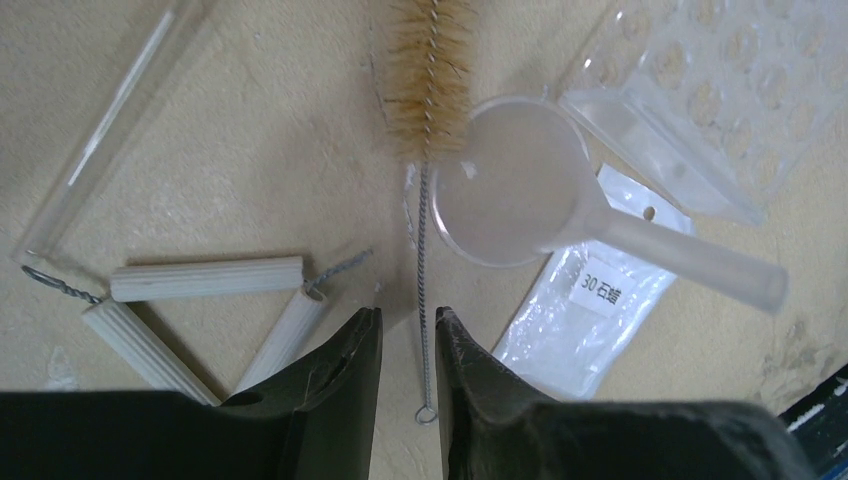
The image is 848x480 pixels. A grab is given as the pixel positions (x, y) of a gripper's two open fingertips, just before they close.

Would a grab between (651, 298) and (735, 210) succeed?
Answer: Yes

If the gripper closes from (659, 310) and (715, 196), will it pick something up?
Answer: Yes

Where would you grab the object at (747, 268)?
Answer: [[656, 293], [701, 207]]

